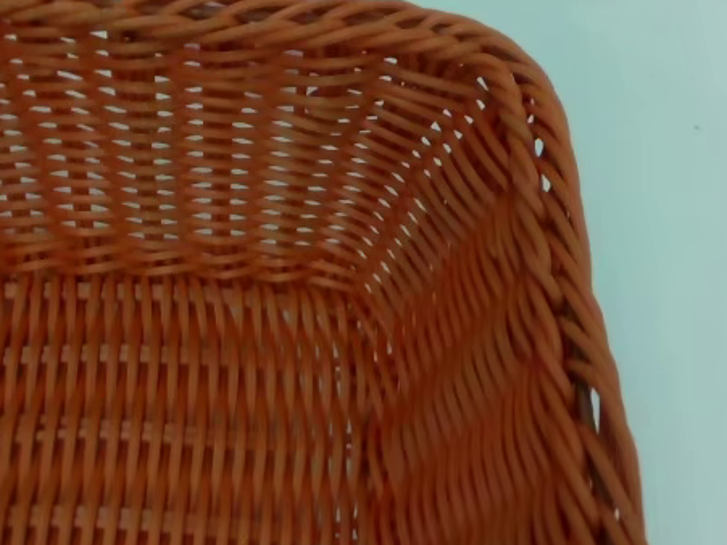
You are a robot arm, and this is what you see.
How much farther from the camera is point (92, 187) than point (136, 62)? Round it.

2 inches

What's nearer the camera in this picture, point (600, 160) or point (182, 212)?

point (182, 212)

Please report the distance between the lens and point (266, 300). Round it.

14 inches

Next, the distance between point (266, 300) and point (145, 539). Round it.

4 inches

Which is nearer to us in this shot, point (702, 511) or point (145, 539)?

point (145, 539)

